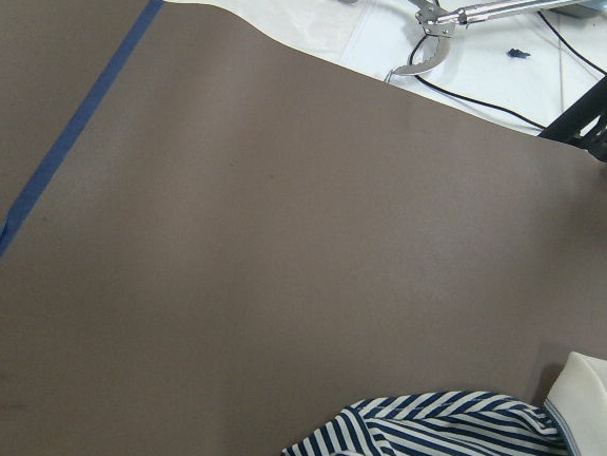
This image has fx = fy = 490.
(1) Depth to the spot at pixel (25,162), please.
1. 169 millimetres
2. 281 millimetres
Solution: 2
(2) How much further away from here is the spot at pixel (411,125) than the spot at pixel (84,86)?
1. 172 millimetres
2. 48 millimetres
3. 25 millimetres
4. 90 millimetres
Solution: 2
(3) Please compute the straight-line distance between the spot at pixel (153,135) and the spot at pixel (25,162).
1. 73 millimetres
2. 112 millimetres
Solution: 1
(4) Tell me: the spot at pixel (328,364) or the spot at pixel (153,135), which is nearer the camera?
1. the spot at pixel (328,364)
2. the spot at pixel (153,135)
Solution: 1
